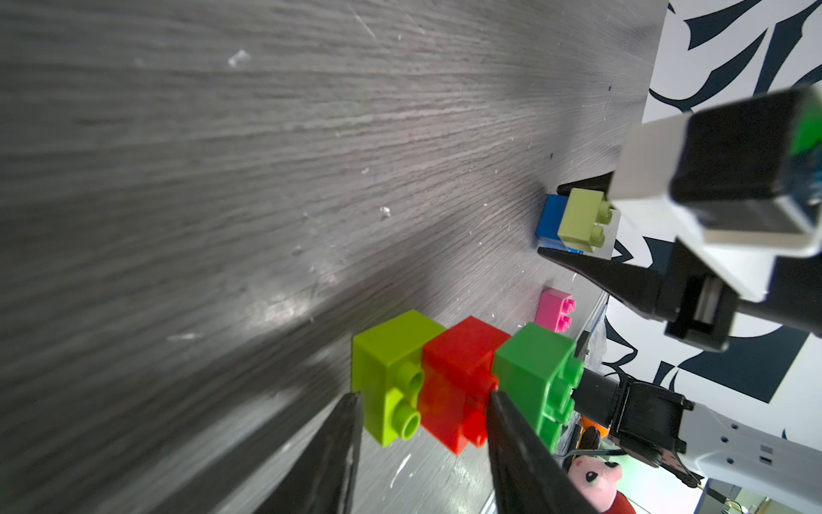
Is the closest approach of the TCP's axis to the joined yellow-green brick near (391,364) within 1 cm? no
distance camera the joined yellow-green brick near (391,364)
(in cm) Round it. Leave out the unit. 9
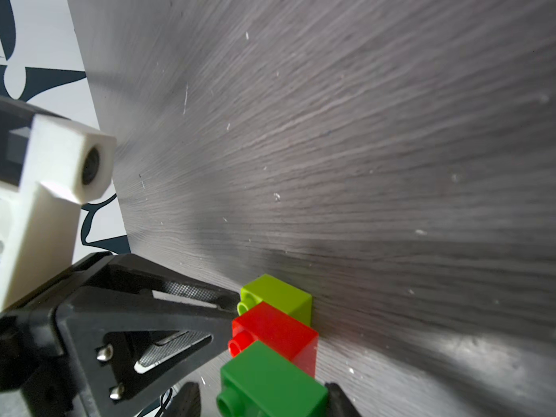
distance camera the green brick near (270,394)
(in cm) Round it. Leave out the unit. 8
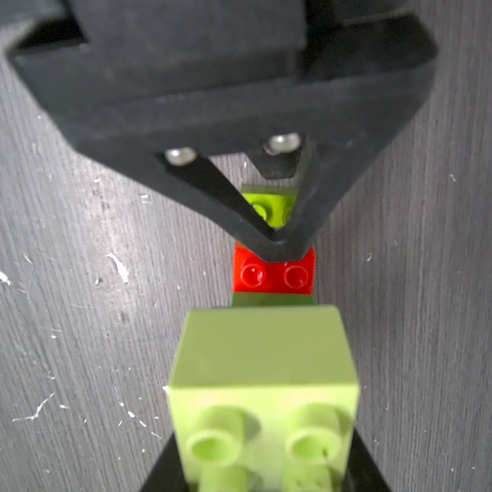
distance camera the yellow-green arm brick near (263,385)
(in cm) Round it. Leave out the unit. 6
